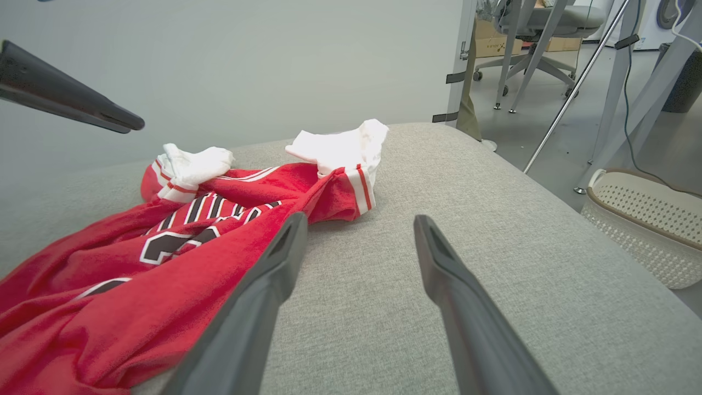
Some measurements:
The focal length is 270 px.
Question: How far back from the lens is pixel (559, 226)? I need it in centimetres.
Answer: Pixel (559, 226) lies at roughly 25.8 centimetres from the camera.

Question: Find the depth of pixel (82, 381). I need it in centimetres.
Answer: Pixel (82, 381) is at a depth of 13.4 centimetres.

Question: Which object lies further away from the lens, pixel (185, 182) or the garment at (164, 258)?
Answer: Of pixel (185, 182) and the garment at (164, 258), the camera is farther from pixel (185, 182).

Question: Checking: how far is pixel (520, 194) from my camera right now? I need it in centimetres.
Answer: From the viewpoint of this photo, pixel (520, 194) is 30.4 centimetres away.

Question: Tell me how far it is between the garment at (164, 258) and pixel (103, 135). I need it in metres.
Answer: A straight line from the garment at (164, 258) to pixel (103, 135) would be 0.619 metres long.

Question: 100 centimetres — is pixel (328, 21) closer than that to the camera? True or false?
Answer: true

